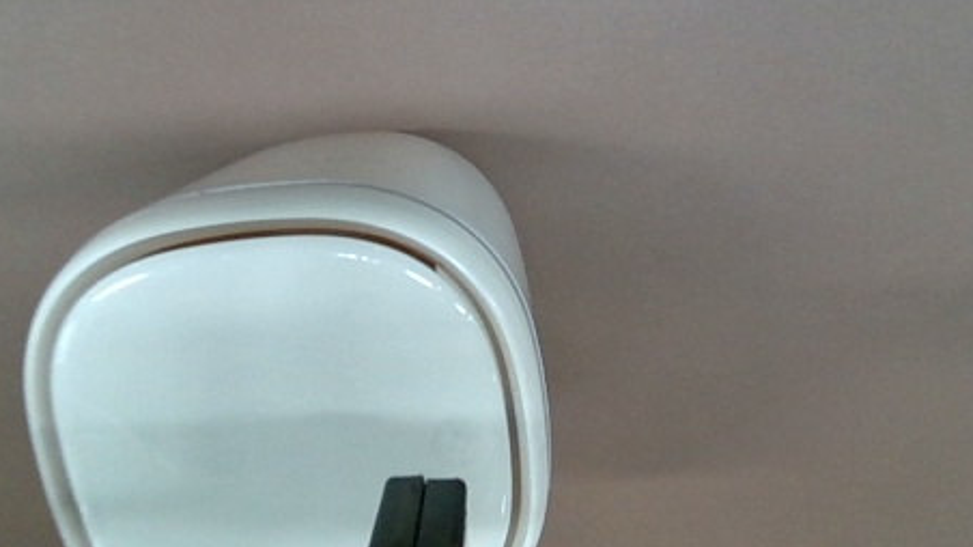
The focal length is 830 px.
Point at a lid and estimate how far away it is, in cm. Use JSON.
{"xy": [233, 386], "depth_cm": 20.3}
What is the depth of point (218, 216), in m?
0.198
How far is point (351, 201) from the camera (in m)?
0.200
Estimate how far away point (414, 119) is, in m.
0.325
